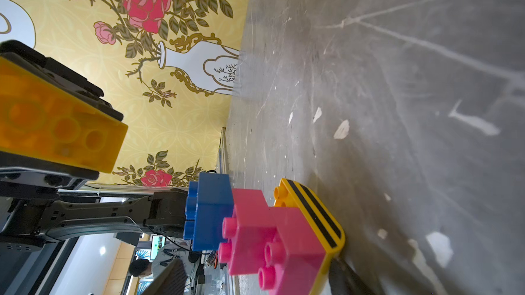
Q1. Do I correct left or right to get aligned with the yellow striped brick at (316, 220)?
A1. Right

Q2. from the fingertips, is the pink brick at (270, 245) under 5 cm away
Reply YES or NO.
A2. YES

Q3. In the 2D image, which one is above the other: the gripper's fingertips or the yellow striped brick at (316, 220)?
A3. The yellow striped brick at (316, 220)

